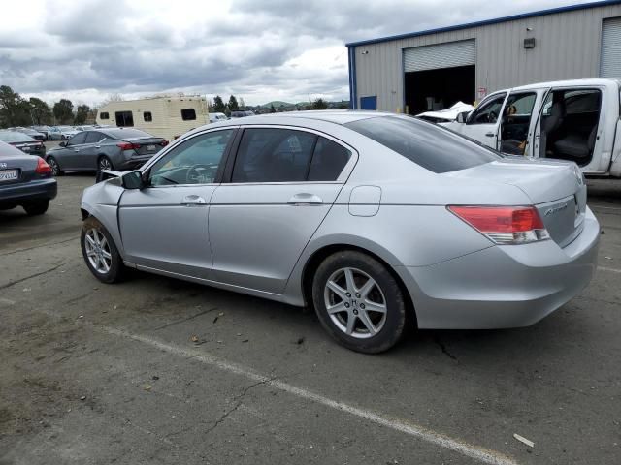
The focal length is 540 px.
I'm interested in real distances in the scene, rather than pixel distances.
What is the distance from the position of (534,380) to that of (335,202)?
62.9 inches

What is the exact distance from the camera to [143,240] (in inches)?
188

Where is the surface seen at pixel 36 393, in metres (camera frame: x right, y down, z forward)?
(-1.70, 1.00, 3.32)

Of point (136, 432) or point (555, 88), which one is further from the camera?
point (555, 88)

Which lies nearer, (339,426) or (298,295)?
(339,426)

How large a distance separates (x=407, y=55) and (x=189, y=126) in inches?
442

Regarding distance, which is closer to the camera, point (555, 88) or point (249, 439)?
point (249, 439)

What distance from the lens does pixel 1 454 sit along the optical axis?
2.73m

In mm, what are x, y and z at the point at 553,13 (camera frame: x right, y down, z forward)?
(6874, -6216, 15188)

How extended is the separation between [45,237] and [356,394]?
6.39m

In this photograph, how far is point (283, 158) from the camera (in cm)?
387

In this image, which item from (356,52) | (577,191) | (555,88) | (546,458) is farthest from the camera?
(356,52)

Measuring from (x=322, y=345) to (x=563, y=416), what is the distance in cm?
159

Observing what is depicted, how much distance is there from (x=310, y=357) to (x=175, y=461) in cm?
123

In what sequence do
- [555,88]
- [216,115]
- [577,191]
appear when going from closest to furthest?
1. [577,191]
2. [555,88]
3. [216,115]

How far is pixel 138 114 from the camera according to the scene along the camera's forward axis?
2622cm

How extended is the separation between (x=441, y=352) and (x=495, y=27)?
15541mm

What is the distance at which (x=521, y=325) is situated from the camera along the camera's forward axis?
3070 mm

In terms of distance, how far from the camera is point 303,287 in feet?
12.3

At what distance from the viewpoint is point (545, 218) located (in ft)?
10.1

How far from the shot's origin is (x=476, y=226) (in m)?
2.98

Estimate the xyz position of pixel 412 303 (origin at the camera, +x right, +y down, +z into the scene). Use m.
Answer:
(0.62, 0.44, 3.28)

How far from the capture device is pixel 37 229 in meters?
8.57
